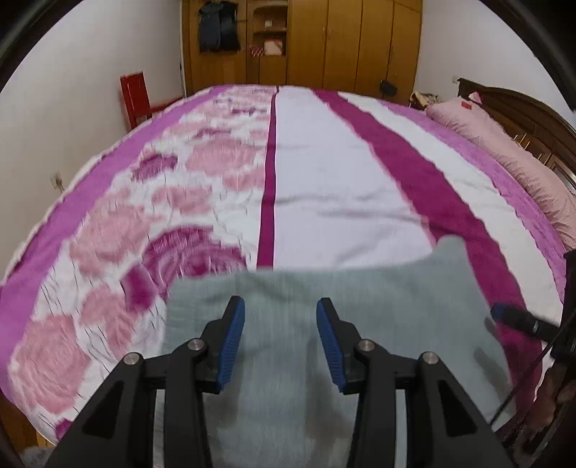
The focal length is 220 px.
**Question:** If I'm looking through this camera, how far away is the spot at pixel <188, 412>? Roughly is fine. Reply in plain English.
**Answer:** Estimated at 4cm.

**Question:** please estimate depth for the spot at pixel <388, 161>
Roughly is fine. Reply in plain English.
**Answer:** I'd estimate 39cm.

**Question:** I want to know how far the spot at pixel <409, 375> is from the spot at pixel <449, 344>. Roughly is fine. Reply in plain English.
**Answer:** 13cm

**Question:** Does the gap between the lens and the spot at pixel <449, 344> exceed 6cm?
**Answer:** yep

